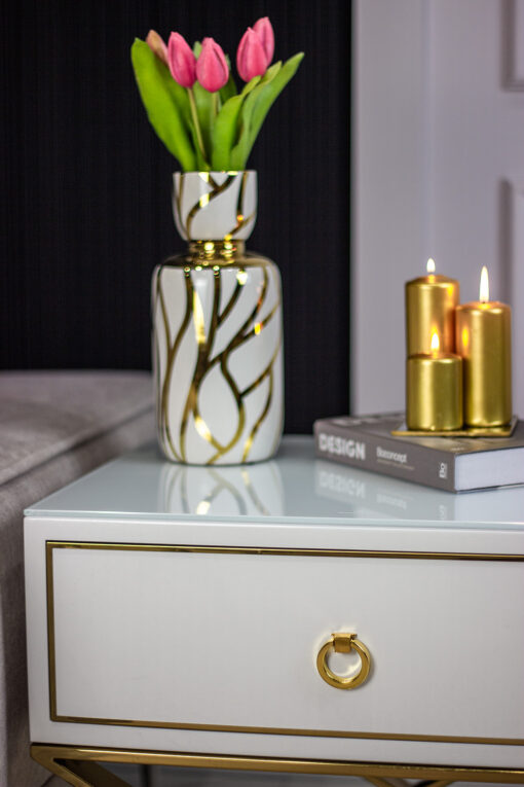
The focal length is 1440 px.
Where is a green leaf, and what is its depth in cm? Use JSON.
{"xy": [163, 103], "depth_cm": 157.6}
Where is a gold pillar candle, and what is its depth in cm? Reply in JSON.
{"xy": [485, 358], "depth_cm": 151.8}
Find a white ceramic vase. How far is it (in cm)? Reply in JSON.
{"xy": [218, 329], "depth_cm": 155.3}
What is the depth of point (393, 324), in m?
1.992
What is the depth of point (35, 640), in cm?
137.6
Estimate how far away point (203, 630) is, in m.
1.360
